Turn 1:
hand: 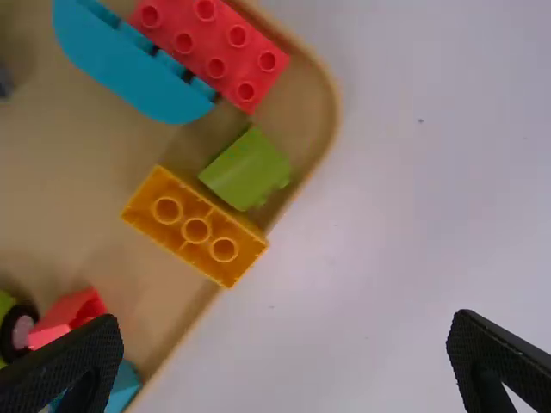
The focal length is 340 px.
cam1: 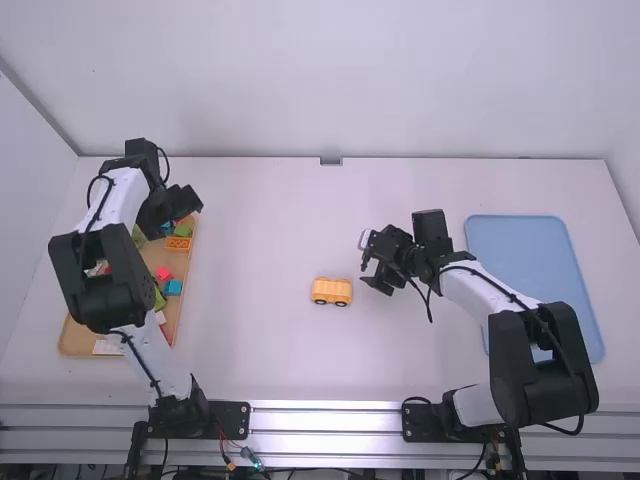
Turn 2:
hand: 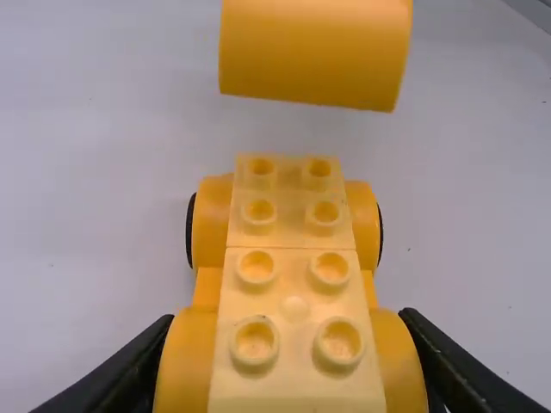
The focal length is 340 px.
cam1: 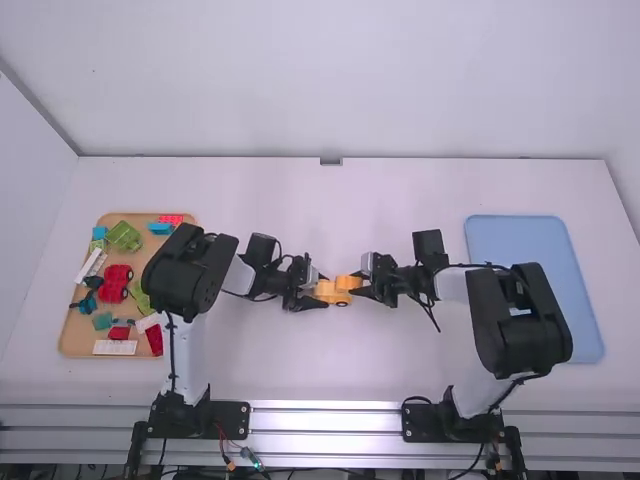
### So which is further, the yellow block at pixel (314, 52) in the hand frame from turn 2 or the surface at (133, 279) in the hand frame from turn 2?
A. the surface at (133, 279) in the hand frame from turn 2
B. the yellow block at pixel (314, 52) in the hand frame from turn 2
A

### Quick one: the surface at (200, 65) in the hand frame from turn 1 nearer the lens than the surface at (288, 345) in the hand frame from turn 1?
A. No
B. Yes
B

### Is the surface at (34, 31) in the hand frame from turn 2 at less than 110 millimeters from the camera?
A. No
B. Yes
A

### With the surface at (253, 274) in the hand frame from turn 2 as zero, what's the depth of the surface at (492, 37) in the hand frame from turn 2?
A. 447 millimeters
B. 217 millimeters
B

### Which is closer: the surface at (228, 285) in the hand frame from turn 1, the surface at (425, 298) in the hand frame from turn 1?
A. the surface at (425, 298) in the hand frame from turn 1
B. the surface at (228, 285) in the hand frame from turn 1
B

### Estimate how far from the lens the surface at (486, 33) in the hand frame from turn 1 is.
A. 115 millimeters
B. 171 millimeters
B

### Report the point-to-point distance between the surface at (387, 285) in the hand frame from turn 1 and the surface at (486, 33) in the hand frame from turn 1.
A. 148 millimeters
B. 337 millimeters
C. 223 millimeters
A

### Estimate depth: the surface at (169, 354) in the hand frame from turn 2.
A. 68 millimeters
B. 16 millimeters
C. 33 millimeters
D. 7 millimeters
A

